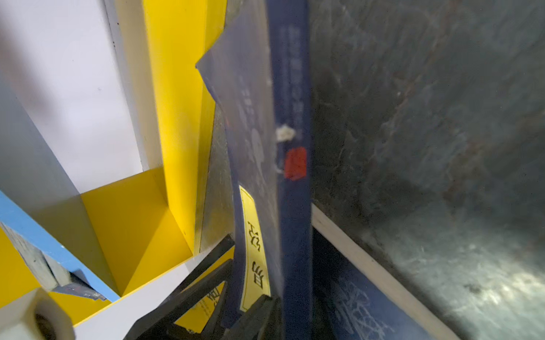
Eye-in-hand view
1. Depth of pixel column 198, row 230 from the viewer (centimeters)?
39.0 cm
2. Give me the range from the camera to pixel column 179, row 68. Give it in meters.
0.206 m
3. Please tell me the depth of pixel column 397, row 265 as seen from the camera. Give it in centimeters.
10.6 cm
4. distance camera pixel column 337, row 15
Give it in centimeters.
9.0 cm
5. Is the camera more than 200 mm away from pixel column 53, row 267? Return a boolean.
true
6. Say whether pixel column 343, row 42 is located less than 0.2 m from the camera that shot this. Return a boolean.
true
